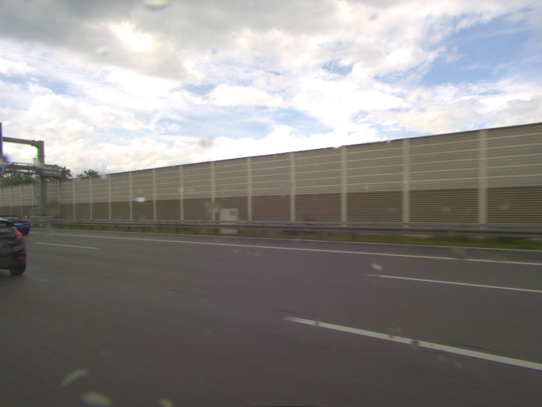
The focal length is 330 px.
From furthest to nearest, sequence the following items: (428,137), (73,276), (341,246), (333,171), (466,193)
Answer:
1. (333,171)
2. (428,137)
3. (466,193)
4. (341,246)
5. (73,276)

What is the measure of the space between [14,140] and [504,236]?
49.3 metres

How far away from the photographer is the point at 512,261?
986cm

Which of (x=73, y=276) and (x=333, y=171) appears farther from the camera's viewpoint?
(x=333, y=171)

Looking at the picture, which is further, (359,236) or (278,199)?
(278,199)

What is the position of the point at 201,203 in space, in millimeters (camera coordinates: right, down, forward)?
(-6104, 32, 29724)

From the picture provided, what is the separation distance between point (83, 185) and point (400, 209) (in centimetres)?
3807

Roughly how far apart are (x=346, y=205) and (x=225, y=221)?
8.12 meters

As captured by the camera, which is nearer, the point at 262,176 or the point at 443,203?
the point at 443,203

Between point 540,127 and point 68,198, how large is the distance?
48.5 meters

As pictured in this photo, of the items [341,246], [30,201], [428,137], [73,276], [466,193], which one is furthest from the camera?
[30,201]

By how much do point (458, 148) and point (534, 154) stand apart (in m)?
3.45

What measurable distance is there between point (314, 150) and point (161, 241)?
464 inches

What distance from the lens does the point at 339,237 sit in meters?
18.9

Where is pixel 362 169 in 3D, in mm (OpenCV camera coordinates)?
(5999, -2119, 21415)

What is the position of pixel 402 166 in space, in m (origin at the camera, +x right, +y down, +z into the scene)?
(8.05, -2.19, 19.93)

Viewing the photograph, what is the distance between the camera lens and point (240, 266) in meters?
9.37

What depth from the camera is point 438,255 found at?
11013 mm

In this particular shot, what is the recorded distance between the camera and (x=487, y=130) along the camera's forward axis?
17373mm

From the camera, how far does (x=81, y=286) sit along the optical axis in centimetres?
716

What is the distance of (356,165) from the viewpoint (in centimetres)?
2167

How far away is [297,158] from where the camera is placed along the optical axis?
955 inches

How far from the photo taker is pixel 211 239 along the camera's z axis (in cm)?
1915
